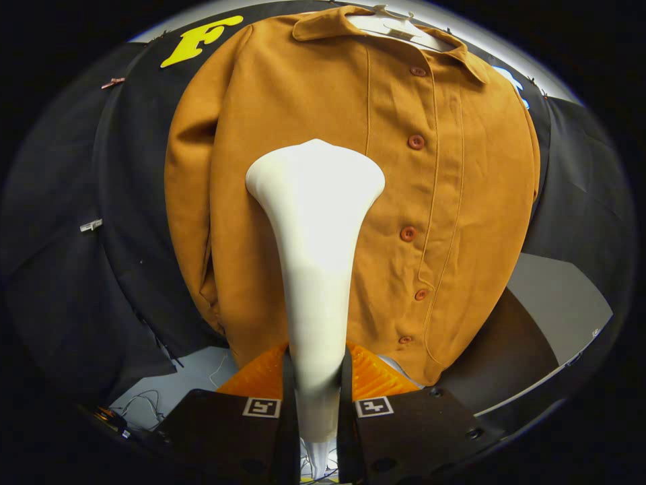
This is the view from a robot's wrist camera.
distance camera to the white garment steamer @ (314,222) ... 11.9 cm.
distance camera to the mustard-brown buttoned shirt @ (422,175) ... 17.4 cm.
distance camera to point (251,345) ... 22.0 cm.
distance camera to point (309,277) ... 11.2 cm.
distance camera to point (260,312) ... 20.5 cm.
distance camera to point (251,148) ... 15.7 cm.
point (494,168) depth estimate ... 16.7 cm.
